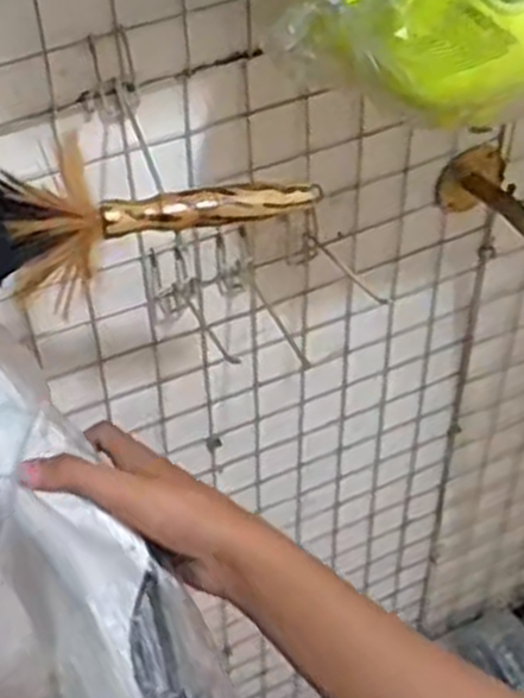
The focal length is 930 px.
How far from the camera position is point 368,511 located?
1170 millimetres

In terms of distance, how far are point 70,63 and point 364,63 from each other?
200 mm

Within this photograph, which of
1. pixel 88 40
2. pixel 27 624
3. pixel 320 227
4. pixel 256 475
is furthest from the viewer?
pixel 256 475

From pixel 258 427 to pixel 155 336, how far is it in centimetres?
20.1

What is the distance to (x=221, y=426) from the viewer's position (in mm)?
936

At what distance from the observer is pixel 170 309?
2.603 feet

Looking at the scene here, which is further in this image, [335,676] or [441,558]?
[441,558]

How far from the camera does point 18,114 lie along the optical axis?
1.969 ft

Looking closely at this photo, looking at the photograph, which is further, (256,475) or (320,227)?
(256,475)

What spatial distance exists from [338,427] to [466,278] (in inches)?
8.30

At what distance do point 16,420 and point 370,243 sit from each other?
430mm

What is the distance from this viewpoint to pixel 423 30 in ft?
1.611

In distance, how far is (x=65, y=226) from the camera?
47.6cm

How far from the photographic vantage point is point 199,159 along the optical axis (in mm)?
700

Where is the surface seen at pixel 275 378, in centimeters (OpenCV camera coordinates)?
(1.0, 2.6, 92.6)

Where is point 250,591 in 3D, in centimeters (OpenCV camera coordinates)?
(-0.8, 12.2, 50.3)

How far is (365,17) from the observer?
1.599 ft

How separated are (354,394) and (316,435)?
0.203 feet

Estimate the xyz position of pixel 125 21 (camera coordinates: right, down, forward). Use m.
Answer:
(-0.090, -0.218, 0.590)

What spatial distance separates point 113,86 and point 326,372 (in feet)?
1.409

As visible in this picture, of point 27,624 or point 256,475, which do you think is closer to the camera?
point 27,624

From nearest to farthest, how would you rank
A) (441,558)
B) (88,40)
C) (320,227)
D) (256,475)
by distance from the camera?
1. (88,40)
2. (320,227)
3. (256,475)
4. (441,558)

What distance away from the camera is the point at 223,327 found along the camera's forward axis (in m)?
0.854
